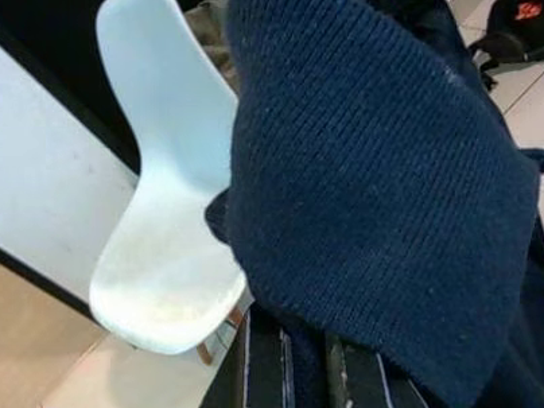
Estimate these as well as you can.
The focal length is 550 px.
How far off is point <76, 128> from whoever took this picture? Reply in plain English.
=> Measured from the camera, point <76, 128> is 44.0 inches away.
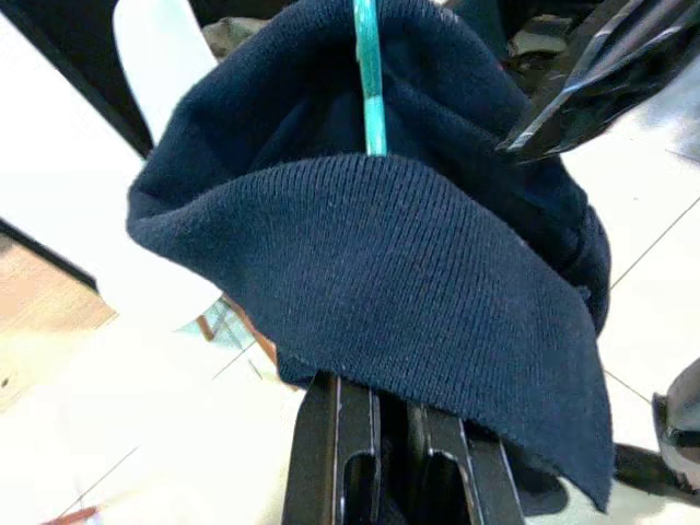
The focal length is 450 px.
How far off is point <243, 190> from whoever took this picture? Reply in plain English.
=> Measured from the camera, point <243, 190> is 3.5 inches away.
